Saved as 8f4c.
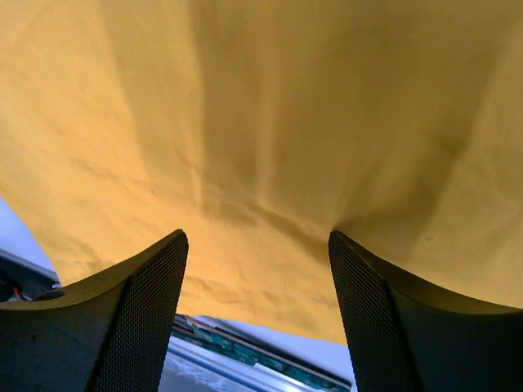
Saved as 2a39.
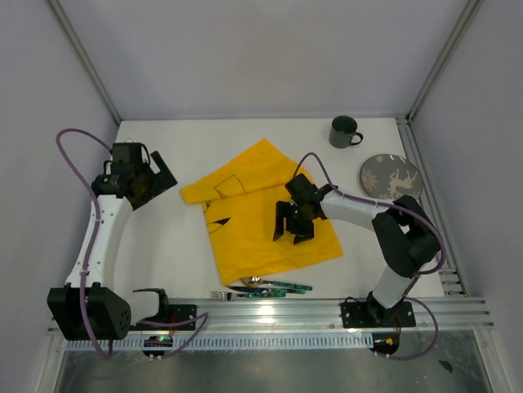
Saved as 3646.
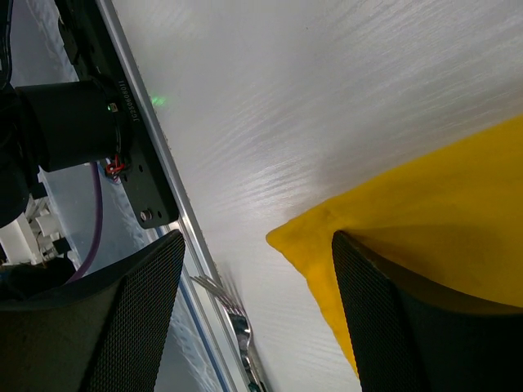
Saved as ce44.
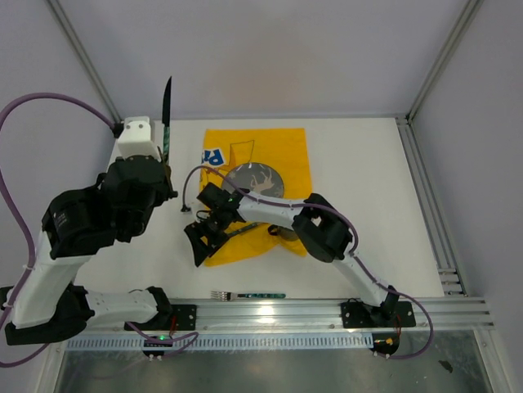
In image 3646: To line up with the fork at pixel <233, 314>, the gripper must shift left.
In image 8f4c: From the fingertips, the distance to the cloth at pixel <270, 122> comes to 5 cm.
